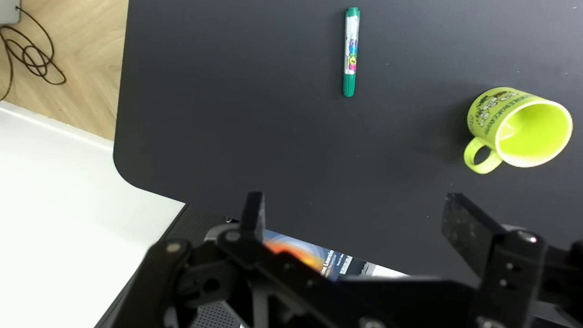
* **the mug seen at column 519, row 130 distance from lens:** 48.5 centimeters
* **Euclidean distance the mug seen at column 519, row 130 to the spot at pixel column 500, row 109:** 9.1 centimeters
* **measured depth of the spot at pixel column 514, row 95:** 43.1 centimeters
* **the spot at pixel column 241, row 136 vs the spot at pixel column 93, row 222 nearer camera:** the spot at pixel column 241, row 136
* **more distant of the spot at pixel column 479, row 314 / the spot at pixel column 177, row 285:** the spot at pixel column 177, row 285
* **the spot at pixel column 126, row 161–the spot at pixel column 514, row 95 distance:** 60.1 centimeters
